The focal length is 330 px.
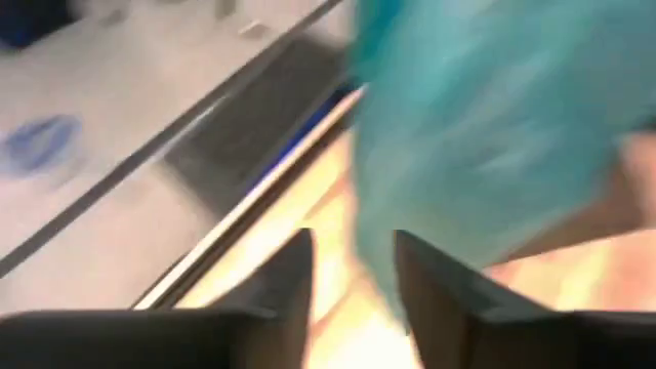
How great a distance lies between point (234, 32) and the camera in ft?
6.172

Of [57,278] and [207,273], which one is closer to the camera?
[207,273]

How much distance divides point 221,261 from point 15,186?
58.61 inches

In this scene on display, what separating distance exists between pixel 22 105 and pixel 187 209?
1.070 m

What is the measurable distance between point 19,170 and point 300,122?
141.1 cm

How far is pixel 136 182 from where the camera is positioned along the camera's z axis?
4.672 feet

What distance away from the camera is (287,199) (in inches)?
22.12

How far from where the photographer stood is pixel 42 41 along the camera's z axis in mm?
1805

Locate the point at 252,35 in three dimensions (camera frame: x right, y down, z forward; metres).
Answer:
(-0.440, -0.860, 1.865)

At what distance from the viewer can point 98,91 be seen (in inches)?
65.19

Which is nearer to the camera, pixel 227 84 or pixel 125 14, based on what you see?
pixel 227 84

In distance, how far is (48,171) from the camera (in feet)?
4.732

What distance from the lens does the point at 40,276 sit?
1244 mm

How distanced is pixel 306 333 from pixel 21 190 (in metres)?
1.861

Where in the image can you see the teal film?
[492,133]

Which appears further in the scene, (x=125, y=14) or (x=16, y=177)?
(x=125, y=14)

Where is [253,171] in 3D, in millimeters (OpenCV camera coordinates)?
(-186, -39, 804)

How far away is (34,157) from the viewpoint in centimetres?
147.4
